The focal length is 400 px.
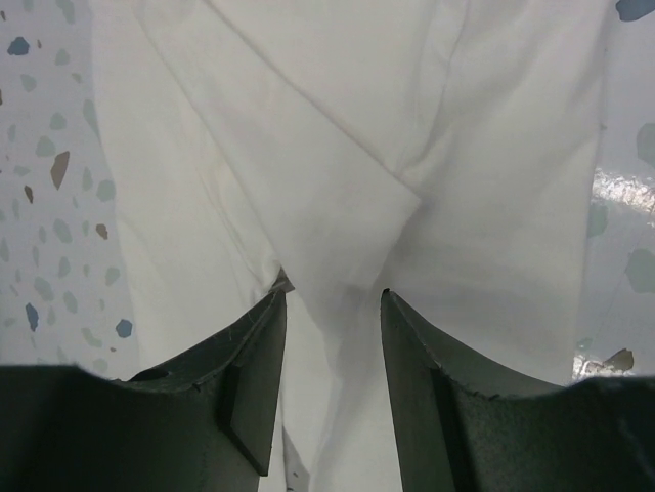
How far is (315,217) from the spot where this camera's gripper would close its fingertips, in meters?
0.057

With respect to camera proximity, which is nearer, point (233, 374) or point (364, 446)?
point (233, 374)

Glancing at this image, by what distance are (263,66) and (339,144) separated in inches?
2.21

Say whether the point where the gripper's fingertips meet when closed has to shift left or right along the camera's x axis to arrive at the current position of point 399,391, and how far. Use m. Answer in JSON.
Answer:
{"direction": "right", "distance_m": 0.019}

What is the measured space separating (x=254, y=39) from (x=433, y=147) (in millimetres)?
104

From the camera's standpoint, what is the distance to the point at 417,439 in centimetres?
8.5

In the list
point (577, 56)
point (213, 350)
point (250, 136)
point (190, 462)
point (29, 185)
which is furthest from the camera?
point (29, 185)

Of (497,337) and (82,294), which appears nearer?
(497,337)

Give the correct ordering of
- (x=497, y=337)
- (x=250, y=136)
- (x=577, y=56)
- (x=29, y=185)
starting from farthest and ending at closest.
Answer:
(x=29, y=185) → (x=250, y=136) → (x=497, y=337) → (x=577, y=56)

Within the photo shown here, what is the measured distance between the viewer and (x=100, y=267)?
0.262 metres

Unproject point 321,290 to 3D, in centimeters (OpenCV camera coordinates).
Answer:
(-0.7, 1.9, 19.7)

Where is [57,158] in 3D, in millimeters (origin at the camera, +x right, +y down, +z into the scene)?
(-180, -61, 258)

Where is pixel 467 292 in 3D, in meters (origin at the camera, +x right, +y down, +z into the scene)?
(0.061, 0.019, 0.188)

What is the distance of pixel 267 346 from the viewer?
108mm

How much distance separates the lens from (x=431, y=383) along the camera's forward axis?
0.235 feet

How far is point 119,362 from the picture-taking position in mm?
272

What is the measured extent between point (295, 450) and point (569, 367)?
15.5cm

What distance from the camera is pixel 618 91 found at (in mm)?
155

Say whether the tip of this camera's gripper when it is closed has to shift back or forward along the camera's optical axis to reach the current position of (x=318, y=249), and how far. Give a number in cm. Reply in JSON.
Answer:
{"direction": "forward", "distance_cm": 4.4}

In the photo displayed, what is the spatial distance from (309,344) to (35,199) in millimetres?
216

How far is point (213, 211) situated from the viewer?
225mm

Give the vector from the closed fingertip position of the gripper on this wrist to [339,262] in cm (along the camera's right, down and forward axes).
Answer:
(0.3, -1.3, 4.3)

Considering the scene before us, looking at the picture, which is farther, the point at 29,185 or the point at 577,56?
the point at 29,185

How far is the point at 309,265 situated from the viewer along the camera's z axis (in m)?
0.196

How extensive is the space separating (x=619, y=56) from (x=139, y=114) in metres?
0.235

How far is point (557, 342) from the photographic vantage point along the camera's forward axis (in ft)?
0.585
